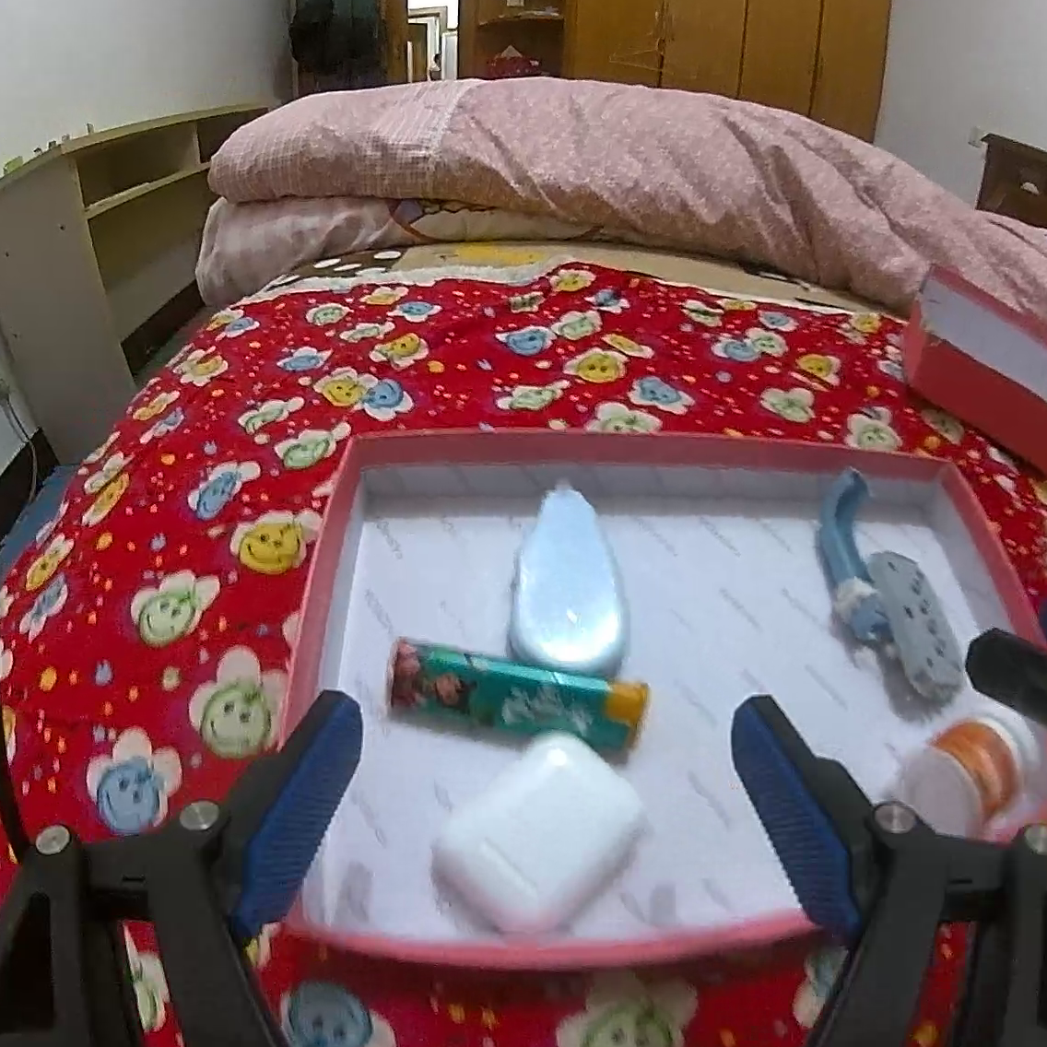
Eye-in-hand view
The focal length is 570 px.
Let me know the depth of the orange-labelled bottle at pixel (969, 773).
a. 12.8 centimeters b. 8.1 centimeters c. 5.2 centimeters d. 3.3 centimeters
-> a
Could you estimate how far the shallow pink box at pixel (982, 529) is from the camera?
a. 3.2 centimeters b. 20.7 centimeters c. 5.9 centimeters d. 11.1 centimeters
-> b
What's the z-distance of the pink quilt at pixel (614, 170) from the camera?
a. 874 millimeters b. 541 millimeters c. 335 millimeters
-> b
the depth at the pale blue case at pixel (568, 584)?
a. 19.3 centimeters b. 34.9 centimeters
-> a
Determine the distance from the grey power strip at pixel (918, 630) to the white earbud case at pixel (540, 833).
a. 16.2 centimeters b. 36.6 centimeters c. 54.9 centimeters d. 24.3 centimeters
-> a
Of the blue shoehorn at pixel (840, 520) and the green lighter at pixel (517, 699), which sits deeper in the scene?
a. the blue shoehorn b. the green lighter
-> a
